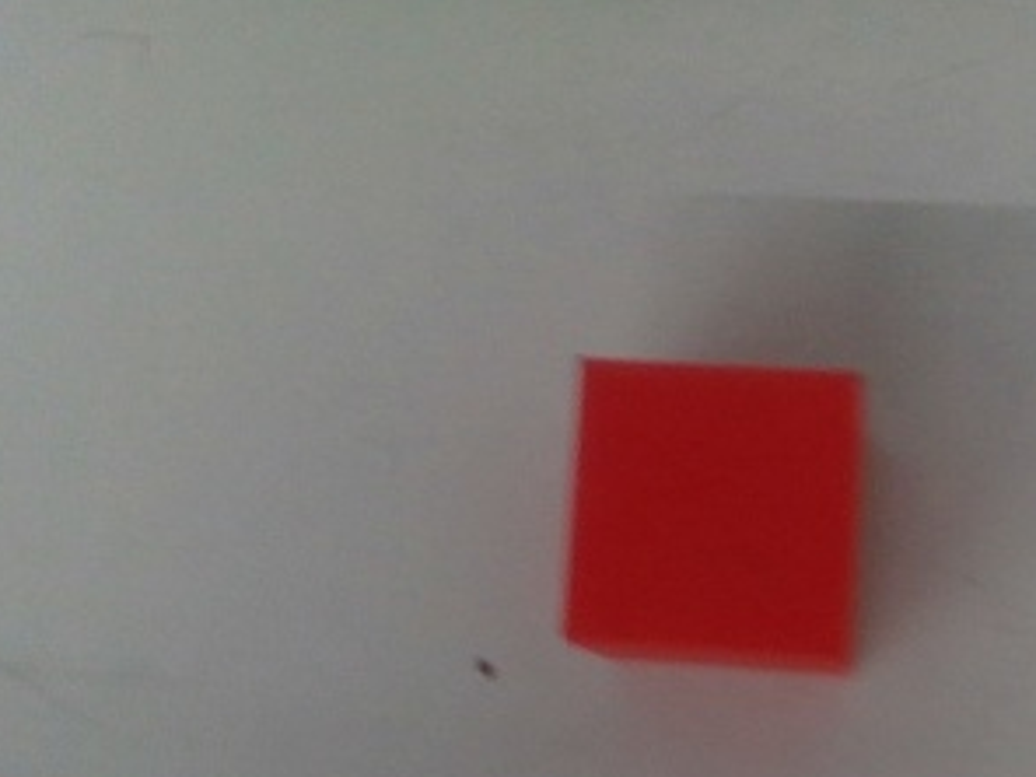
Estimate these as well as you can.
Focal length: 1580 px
the red cube near [712, 516], width
In metres, please. Answer: About 0.051 m.
